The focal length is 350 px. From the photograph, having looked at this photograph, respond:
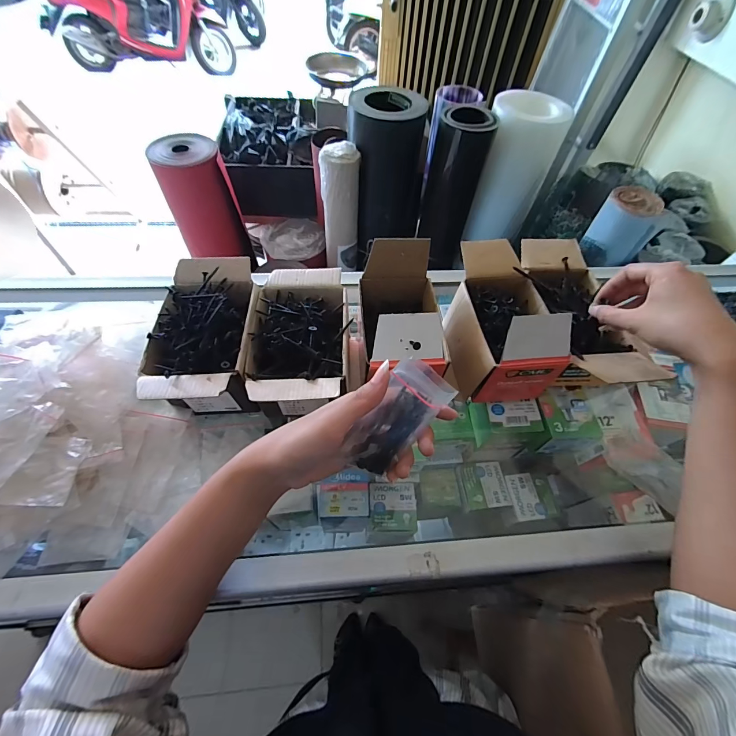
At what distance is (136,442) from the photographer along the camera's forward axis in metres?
0.342

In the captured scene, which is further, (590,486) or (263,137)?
(263,137)

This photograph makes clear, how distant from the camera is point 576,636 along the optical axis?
33.3 centimetres

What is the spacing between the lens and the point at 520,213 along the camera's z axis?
48.17 inches

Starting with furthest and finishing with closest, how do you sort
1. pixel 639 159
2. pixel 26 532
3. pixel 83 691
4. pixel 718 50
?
pixel 639 159
pixel 718 50
pixel 26 532
pixel 83 691

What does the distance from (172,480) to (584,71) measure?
179.0cm

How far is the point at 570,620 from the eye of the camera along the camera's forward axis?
34.4 cm

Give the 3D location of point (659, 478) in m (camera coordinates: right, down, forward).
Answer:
(0.304, 0.115, 0.366)

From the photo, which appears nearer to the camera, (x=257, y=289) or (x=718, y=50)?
(x=257, y=289)

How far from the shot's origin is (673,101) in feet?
3.837

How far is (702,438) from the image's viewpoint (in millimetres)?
270

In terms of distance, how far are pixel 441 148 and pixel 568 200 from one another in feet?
1.372

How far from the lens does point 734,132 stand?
3.344 feet

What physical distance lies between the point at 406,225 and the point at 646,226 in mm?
721

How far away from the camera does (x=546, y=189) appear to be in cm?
153.3

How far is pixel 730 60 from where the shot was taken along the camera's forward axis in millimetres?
966

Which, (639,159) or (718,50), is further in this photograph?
(639,159)

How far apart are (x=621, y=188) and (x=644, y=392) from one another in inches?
24.21

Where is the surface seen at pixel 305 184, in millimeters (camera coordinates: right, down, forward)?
(-266, -777, 1491)

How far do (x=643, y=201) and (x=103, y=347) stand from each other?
1049mm

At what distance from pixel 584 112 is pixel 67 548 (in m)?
1.849

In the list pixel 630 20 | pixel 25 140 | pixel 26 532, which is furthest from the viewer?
pixel 25 140

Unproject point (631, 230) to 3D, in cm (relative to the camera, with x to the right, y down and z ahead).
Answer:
(61.9, -32.3, 82.5)
